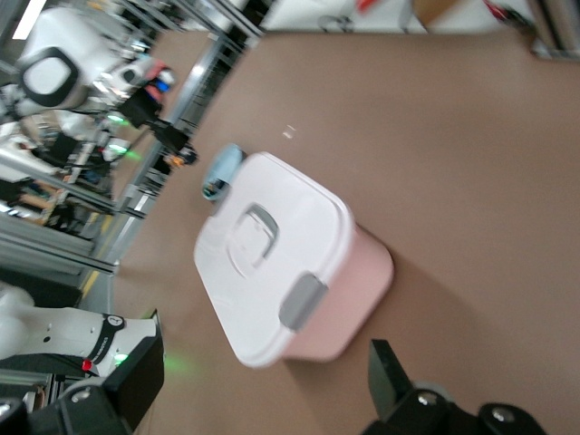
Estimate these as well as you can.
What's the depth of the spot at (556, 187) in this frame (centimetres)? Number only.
38.8
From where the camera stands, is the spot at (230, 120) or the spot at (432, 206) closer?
spot at (432, 206)
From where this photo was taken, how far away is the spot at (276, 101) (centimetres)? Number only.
99.8
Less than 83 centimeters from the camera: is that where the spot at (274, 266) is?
Yes.
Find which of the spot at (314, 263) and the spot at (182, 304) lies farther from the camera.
spot at (182, 304)
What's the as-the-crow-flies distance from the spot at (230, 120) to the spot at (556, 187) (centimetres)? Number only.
101.5
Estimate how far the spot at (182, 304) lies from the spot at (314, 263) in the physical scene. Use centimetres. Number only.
64.7
